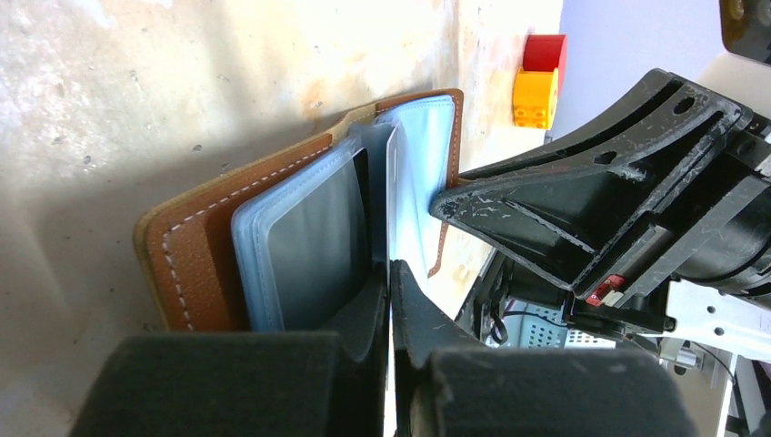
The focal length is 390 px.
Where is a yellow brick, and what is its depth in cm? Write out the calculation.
Location: (534, 100)
Endpoints: (533, 127), (536, 72)
Apparent span = sqrt((536 - 533)^2 + (127 - 72)^2) = 55 px
Real span: about 4.9 cm
Depth = focal length * real span / apparent span = 390 * 4.9 / 55 = 34.7 cm
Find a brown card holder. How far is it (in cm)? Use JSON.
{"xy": [183, 241], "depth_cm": 6.5}
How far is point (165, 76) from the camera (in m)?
0.075
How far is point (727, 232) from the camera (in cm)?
16.9
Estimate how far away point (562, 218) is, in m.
0.190
